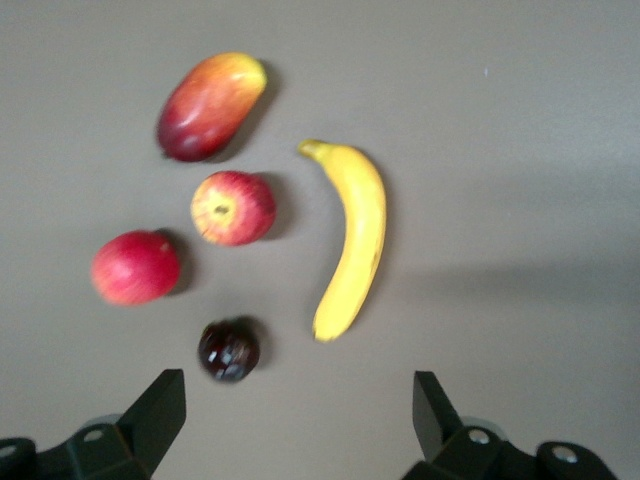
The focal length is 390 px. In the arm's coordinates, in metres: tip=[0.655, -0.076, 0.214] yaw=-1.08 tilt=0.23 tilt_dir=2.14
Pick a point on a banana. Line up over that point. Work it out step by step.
Banana: at (356, 180)
Going straight down, the gripper lands at: (359, 291)
Offset right in the image ≈ -0.001 m
Offset up in the image ≈ 0.097 m
Image right, in the arm's axes = (cos(yaw), sin(yaw)) = (cos(-1.08), sin(-1.08)) = (0.471, -0.882)
Image up, in the arm's axes = (-sin(yaw), cos(yaw)) = (0.882, 0.471)
Move = offset right * image right + offset up * image up = -0.001 * (0.471, -0.882) + 0.097 * (0.882, 0.471) = (0.085, 0.047) m
New position = tip + move = (0.655, -0.076) + (0.085, 0.047) = (0.740, -0.029) m
Distance to move = sqrt(0.085^2 + 0.047^2) = 0.097 m
Lined up before the move (within 0.02 m)? 0.097 >= 0.02, so no
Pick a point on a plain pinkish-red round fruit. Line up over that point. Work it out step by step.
Plain pinkish-red round fruit: at (136, 267)
Going straight down, the gripper lands at: (359, 291)
Offset right in the image ≈ -0.207 m
Offset up in the image ≈ 0.022 m
Image right, in the arm's axes = (cos(yaw), sin(yaw)) = (cos(-1.08), sin(-1.08)) = (0.471, -0.882)
Image up, in the arm's axes = (-sin(yaw), cos(yaw)) = (0.882, 0.471)
Move = offset right * image right + offset up * image up = -0.207 * (0.471, -0.882) + 0.022 * (0.882, 0.471) = (-0.078, 0.193) m
New position = tip + move = (0.655, -0.076) + (-0.078, 0.193) = (0.577, 0.117) m
Distance to move = sqrt((-0.078)^2 + 0.193^2) = 0.208 m
Lined up before the move (within 0.02 m)? 0.208 >= 0.02, so no
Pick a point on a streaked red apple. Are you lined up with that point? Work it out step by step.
Streaked red apple: at (232, 204)
Going straight down, the gripper lands at: (359, 291)
Offset right in the image ≈ -0.105 m
Offset up in the image ≈ 0.080 m
Image right, in the arm's axes = (cos(yaw), sin(yaw)) = (cos(-1.08), sin(-1.08)) = (0.471, -0.882)
Image up, in the arm's axes = (-sin(yaw), cos(yaw)) = (0.882, 0.471)
Move = offset right * image right + offset up * image up = -0.105 * (0.471, -0.882) + 0.080 * (0.882, 0.471) = (0.021, 0.130) m
New position = tip + move = (0.655, -0.076) + (0.021, 0.130) = (0.676, 0.054) m
Distance to move = sqrt(0.021^2 + 0.130^2) = 0.132 m
Lined up (within 0.02 m)? 0.132 >= 0.02, so no
